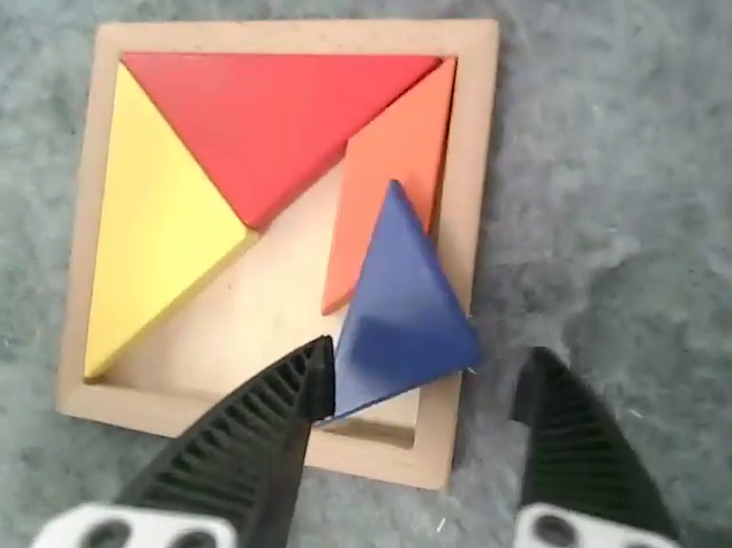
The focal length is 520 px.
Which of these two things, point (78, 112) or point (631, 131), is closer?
point (631, 131)

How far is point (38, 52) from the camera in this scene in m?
0.180

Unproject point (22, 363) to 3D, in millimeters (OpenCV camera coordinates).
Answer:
(-115, 30, 178)

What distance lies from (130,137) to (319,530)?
5.00 inches

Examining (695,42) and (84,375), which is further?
(84,375)

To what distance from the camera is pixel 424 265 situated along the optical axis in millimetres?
123

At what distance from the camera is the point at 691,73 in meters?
0.126

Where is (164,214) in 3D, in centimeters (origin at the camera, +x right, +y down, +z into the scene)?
(-5.8, -1.7, 15.2)

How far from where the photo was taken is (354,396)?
0.130 m

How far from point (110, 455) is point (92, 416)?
0.059 ft

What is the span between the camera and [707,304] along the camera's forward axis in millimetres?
124

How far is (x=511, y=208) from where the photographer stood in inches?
5.39

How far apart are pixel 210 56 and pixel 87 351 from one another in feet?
0.309

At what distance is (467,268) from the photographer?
132 mm

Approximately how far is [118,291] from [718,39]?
174 mm

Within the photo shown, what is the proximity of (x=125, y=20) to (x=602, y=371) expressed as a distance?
0.179m

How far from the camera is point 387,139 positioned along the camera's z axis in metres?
0.137

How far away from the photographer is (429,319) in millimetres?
122

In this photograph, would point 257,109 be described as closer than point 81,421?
Yes

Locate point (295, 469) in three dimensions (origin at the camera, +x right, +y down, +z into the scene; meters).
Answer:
(-0.013, 0.037, 0.100)

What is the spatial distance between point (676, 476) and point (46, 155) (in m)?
0.210
